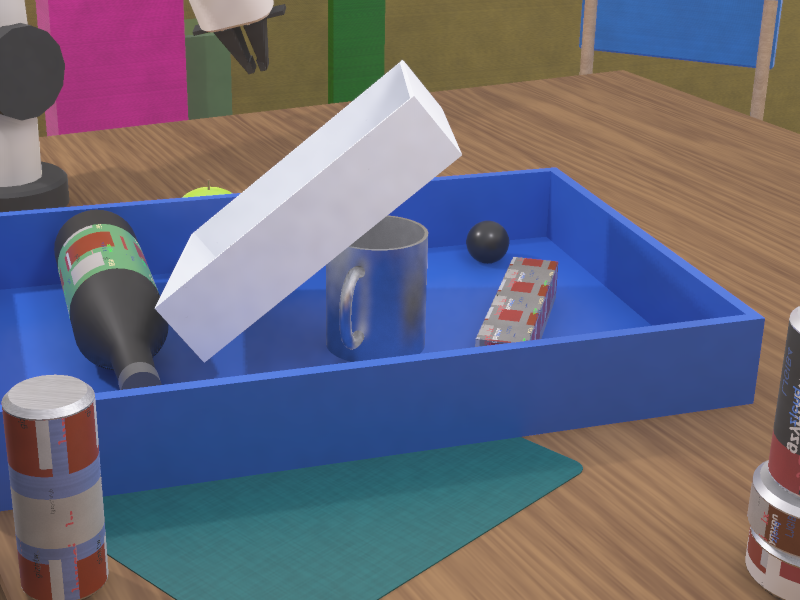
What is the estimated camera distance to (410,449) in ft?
3.28

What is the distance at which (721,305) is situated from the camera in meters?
1.10

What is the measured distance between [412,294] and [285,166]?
0.650 ft

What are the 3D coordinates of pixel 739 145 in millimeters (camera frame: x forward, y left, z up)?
(1762, -442, 201)

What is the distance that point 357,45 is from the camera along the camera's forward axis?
342.2 centimetres

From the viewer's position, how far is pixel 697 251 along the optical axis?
1402mm

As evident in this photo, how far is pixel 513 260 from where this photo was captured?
1.25m

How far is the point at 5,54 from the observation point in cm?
136.8

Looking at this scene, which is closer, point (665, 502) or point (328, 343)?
point (665, 502)

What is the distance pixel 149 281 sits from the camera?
112.2 centimetres

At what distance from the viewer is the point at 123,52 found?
2.72 metres

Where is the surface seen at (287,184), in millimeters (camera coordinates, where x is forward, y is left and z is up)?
(1235, 103, 105)

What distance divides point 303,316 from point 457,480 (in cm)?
30.5

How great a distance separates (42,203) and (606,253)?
1.966 ft

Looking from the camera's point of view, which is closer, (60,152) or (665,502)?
(665,502)

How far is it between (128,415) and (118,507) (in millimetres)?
64

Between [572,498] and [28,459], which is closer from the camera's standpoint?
[28,459]
